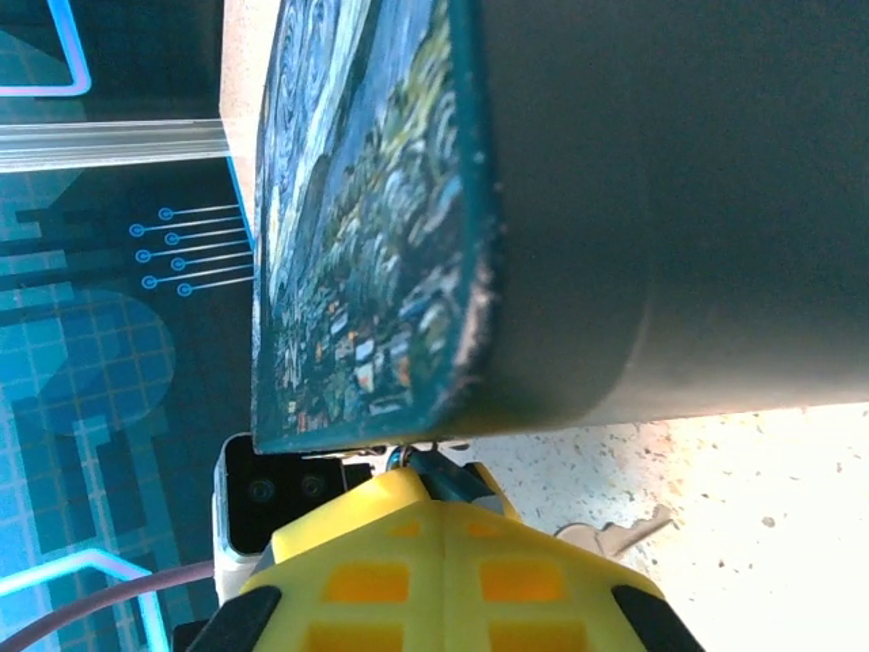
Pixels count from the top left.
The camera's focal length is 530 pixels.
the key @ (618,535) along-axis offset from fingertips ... 63 millimetres
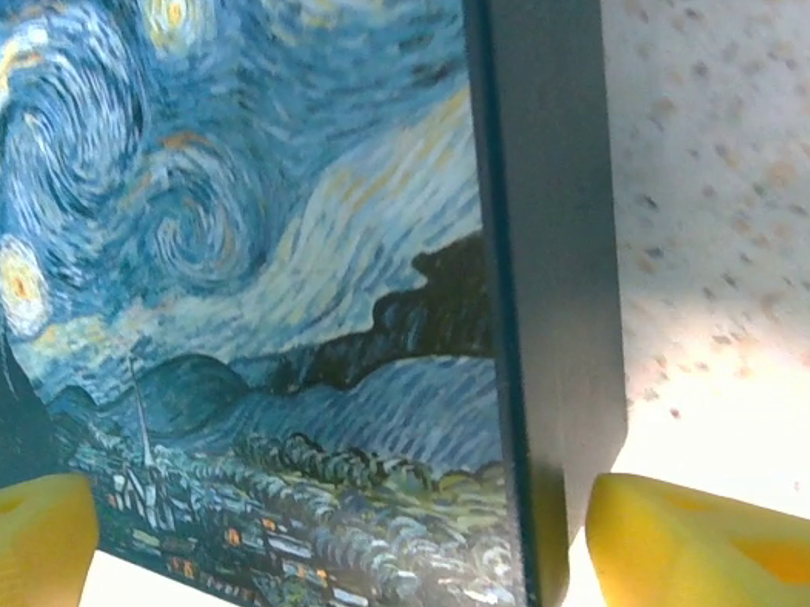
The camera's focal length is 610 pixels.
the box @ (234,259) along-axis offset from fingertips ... 18 millimetres
